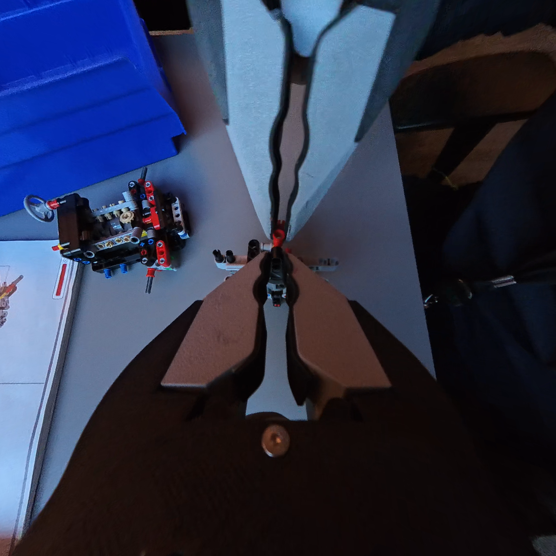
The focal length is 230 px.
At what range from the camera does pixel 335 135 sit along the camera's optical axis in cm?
10.6

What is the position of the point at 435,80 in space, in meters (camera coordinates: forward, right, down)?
(0.309, 0.208, -0.261)

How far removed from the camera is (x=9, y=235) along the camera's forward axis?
24.2 cm

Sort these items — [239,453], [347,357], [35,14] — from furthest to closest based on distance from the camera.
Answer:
1. [35,14]
2. [347,357]
3. [239,453]

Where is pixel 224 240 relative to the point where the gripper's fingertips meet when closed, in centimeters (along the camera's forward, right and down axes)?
(8.4, -5.4, -2.3)

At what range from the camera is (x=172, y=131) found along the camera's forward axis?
230 mm

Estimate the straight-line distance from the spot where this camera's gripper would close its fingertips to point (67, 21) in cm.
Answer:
38.2

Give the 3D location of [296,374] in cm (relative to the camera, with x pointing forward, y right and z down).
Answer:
(7.2, 0.6, 3.0)

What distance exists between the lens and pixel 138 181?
0.23 metres

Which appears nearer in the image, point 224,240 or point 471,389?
point 224,240

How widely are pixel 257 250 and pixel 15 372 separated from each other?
0.24m

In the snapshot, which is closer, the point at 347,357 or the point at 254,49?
the point at 347,357

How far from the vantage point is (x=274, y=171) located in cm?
11.8

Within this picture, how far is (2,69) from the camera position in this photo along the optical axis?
10.89 inches

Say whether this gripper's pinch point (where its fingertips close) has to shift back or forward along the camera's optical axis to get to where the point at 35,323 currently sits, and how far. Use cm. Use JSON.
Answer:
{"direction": "forward", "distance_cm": 6.2}

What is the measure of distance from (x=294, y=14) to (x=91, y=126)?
19.1 cm

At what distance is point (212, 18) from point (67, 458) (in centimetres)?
30.6

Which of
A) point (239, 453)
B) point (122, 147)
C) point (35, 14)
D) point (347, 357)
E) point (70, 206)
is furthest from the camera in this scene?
point (35, 14)

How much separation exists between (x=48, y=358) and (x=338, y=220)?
29.7 centimetres

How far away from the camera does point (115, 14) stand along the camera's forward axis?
0.897ft

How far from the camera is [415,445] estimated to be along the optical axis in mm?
52

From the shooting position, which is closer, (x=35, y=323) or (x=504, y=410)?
(x=35, y=323)

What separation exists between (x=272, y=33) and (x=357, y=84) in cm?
3.8

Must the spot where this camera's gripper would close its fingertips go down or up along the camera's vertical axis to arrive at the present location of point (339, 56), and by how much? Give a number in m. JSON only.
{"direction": "up", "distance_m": 0.072}

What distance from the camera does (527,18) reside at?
20.7cm

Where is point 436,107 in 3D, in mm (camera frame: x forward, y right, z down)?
(300, 204, -219)

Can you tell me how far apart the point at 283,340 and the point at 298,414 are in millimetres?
61
